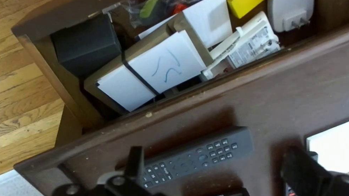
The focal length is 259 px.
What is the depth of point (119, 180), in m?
0.12
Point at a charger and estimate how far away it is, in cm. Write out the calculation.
Location: (290, 12)
Endpoints: (268, 14), (312, 14)
Size in the image = 312 − 268 = 44 px
Physical size ≈ 6.3 cm
Distance = focal length × physical size / size in the image = 259 × 6.3 / 44 = 37.1 cm
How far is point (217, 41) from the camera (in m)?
0.37
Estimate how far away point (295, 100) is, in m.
0.34
